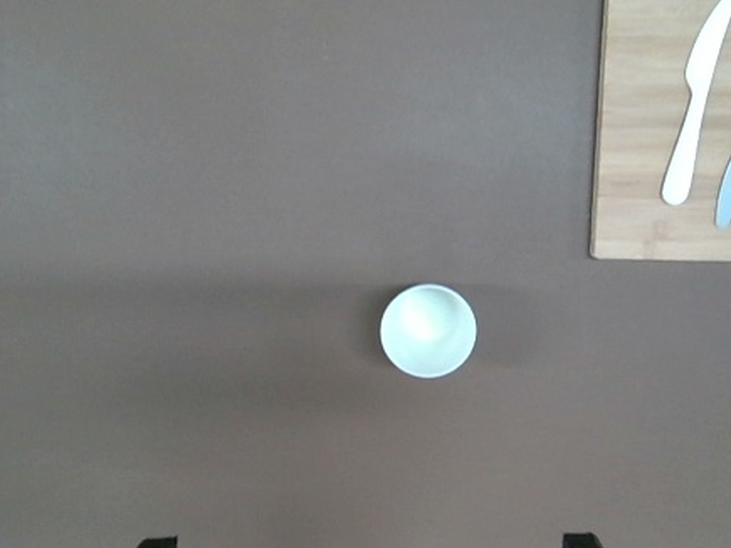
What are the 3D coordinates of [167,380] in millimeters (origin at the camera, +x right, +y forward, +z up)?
(-189, 632, -103)

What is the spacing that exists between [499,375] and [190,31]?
415 millimetres

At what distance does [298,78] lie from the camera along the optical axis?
23.08 inches

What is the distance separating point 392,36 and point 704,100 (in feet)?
0.903

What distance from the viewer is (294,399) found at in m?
0.623

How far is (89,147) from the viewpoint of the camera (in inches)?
24.08

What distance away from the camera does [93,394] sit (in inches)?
25.24

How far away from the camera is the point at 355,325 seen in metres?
0.609

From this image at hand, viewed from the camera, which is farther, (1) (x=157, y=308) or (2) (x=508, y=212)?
(1) (x=157, y=308)

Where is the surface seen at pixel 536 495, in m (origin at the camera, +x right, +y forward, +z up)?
(0.167, 0.611, -0.215)

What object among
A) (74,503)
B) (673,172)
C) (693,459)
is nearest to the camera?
(673,172)

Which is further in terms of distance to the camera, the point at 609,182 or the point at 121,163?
the point at 121,163

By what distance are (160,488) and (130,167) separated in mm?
310

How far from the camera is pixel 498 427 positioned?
0.607 meters

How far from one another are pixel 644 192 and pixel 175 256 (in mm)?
427

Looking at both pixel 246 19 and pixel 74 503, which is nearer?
pixel 246 19

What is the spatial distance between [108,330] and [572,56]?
49.2 centimetres

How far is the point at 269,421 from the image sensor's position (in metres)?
0.628

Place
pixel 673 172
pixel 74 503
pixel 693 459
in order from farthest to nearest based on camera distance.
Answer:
pixel 74 503 → pixel 693 459 → pixel 673 172

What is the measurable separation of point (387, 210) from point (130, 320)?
26.4cm

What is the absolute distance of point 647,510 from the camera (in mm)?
602

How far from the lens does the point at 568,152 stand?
0.571m

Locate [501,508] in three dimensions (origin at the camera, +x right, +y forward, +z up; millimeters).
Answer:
(133, 616, -229)
